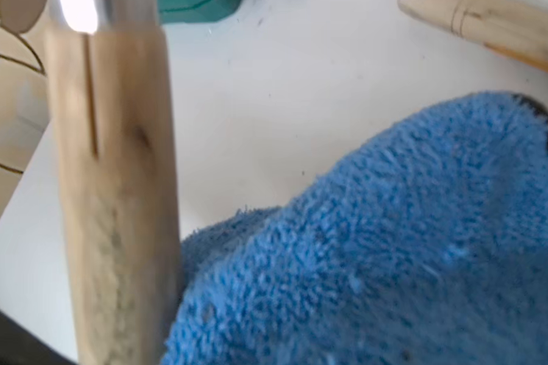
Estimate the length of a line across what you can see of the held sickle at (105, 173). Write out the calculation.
Actual size ≈ 2.2 cm
Edges: (58, 178), (175, 168)
Size in pixels = sqrt((175 - 58)^2 + (178 - 168)^2) = 117 px
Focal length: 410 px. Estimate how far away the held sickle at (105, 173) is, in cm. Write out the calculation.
Depth = focal length * actual size / size in pixels = 410 * 2.2 / 117 = 7.7 cm
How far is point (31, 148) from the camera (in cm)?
63.0
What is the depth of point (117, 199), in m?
0.08
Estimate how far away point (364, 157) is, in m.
0.08
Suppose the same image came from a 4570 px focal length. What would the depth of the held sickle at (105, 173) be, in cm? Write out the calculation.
Depth = focal length * actual size / size in pixels = 4570 * 2.2 / 117 = 85.9 cm
